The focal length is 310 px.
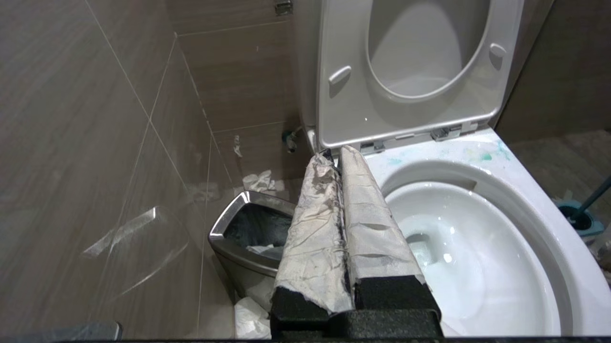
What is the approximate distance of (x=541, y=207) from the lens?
1.839 feet

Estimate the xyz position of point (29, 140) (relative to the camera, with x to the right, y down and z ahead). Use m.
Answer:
(-0.265, -0.034, 0.291)

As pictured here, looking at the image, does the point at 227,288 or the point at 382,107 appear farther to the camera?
the point at 227,288

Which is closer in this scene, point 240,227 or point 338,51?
point 338,51

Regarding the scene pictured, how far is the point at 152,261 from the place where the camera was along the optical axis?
0.473m

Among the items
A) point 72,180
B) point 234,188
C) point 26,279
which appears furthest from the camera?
point 234,188

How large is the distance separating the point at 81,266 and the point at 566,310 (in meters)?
0.668

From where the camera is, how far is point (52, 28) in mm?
359

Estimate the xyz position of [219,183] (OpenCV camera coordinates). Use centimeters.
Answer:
(-30.2, 2.5, 106.0)

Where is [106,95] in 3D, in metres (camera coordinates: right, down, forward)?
(-0.293, -0.117, 0.446)

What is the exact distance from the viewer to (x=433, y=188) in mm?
685

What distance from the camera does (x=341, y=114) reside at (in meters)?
0.616

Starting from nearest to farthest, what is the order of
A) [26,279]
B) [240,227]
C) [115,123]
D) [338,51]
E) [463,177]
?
[26,279] < [115,123] < [338,51] < [463,177] < [240,227]

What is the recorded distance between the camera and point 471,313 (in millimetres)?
574

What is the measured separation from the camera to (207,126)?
1.050 m

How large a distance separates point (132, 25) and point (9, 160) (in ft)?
1.424

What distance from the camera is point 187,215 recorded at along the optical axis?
0.683m

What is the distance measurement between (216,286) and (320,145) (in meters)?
0.438

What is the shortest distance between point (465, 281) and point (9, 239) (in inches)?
27.78

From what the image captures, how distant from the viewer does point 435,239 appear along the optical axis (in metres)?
0.720

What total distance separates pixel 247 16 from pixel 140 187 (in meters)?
0.603

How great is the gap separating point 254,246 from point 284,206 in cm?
15.8

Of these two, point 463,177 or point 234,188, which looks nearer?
point 463,177
